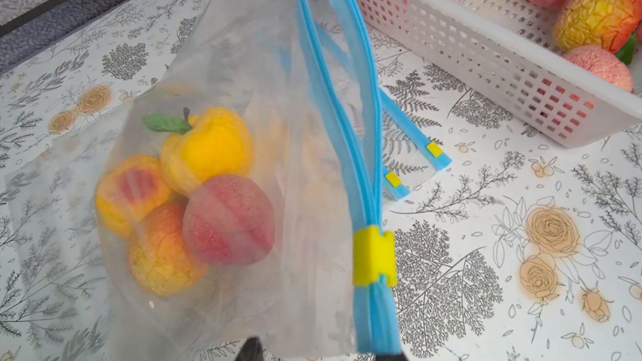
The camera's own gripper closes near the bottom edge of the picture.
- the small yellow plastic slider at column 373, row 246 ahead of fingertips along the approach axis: 1.4 centimeters
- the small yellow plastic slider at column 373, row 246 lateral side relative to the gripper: Right
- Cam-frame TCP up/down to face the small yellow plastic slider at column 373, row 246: Up
